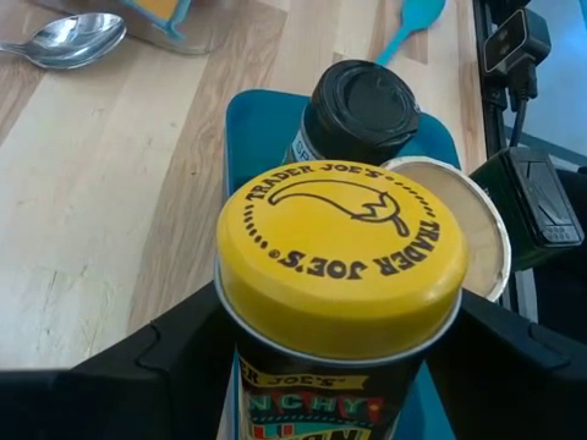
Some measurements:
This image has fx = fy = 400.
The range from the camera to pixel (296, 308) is 6.2 cm.
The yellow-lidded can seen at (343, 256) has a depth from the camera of 6.6 cm.
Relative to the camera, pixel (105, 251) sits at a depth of 20.9 cm.
